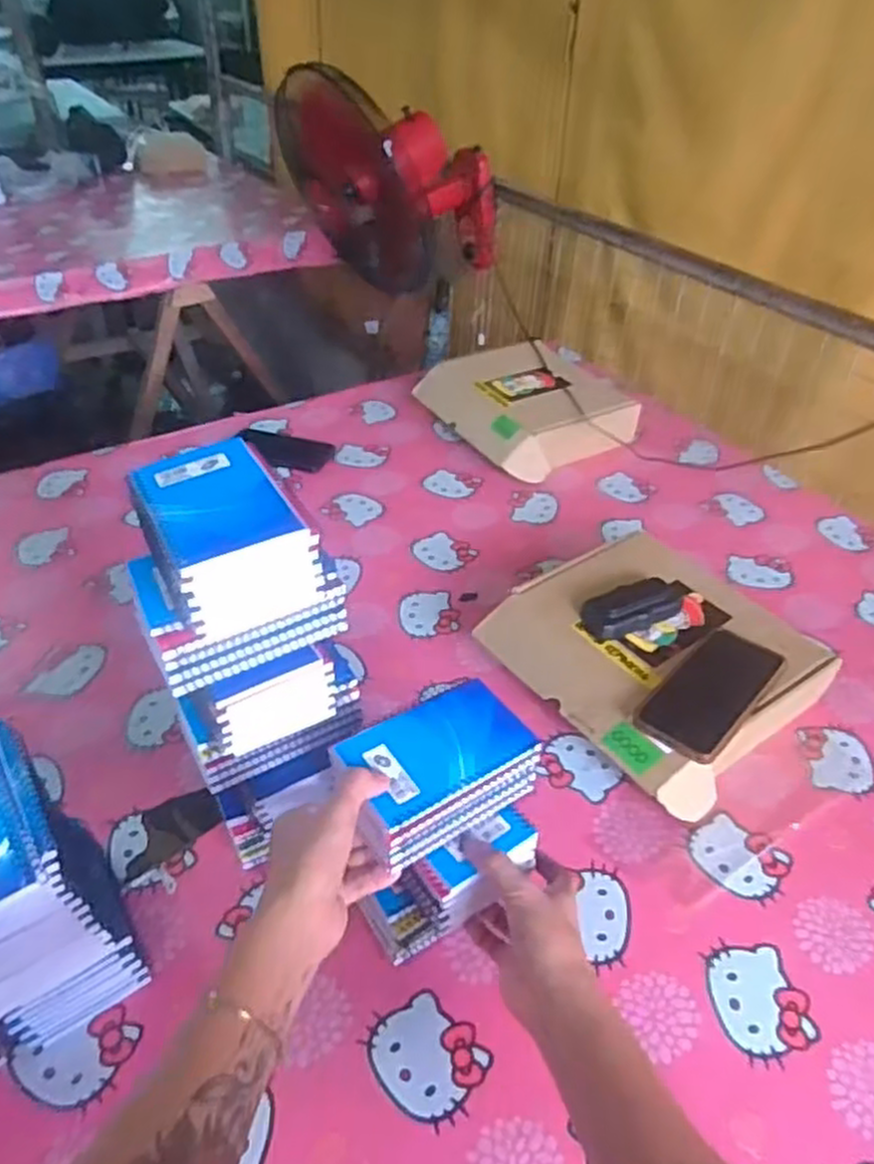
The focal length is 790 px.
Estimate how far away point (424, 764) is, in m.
0.571
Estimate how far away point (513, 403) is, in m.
1.211
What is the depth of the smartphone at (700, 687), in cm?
74.7
